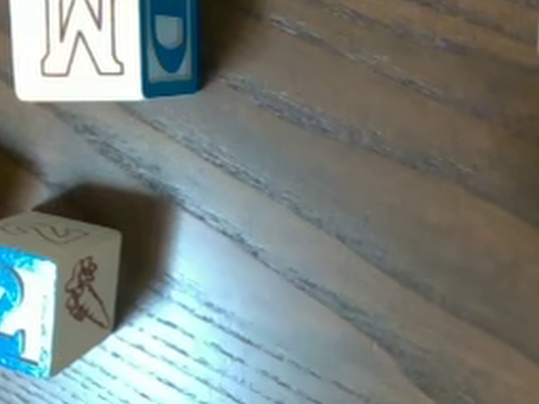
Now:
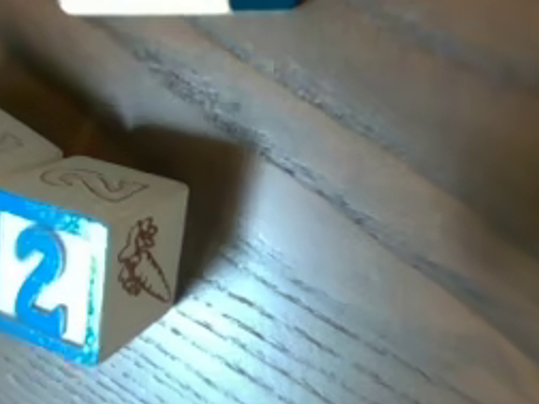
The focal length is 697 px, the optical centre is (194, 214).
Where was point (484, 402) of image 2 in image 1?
[359, 392]
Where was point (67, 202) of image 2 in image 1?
[23, 245]
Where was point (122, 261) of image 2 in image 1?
[69, 292]
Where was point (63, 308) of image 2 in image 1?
[21, 332]
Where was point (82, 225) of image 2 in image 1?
[35, 263]
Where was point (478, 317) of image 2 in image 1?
[348, 323]
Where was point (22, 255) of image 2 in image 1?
out of view
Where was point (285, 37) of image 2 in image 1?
[190, 113]
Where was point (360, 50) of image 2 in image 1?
[247, 122]
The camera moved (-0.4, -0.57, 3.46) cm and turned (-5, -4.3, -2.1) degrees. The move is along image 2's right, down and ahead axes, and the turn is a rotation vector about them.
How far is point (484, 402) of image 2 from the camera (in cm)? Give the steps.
In image 1: (359, 392)
Lens distortion: small
Corrected for the turn = (359, 392) rotated by (5, 4.3, 2.1) degrees = (406, 338)
Disparity in x = 406 - 484 = -78 px
Pixels from centre = 406 - 194 = 212 px
Depth = (focal length * move right - pixels from centre * move ahead) / disparity = (697 * (-0.4) - 212 * 3.46) / (-78) = (-278.8 - 733.52) / (-78) = -1012.32 / (-78) = 13.0 cm
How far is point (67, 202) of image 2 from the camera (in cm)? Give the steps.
In image 1: (23, 245)
Lens distortion: small
Corrected for the turn = (23, 245) rotated by (5, 4.3, 2.1) degrees = (78, 179)
Disparity in y = 179 - 202 = -23 px
Pixels from centre = 179 - 214 = -35 px
Depth = (focal length * move down - pixels from centre * move ahead) / disparity = (697 * (-0.57) - (-35) * 3.46) / (-23) = (-397.29 - (-121.1)) / (-23) = -276.19 / (-23) = 12.0 cm
